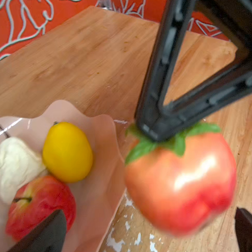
1. Current distance from fingertips to the red fruit at 179,183? Report lengths in centimetres. Digits only.
3.3
